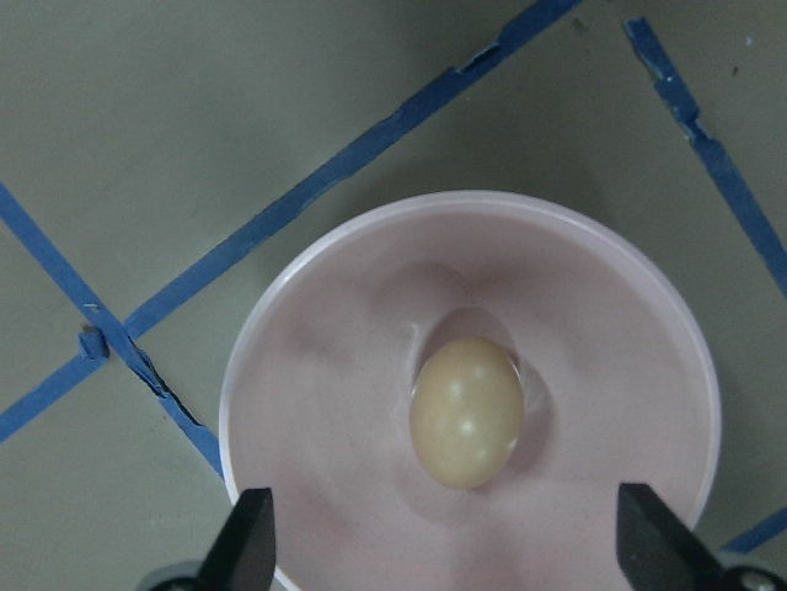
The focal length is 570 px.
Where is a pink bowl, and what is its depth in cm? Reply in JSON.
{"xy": [518, 271], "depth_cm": 20.9}
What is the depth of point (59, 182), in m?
0.23
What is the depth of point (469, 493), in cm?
22.9
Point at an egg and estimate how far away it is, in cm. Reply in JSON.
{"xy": [469, 400], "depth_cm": 20.7}
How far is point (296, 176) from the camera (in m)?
0.23
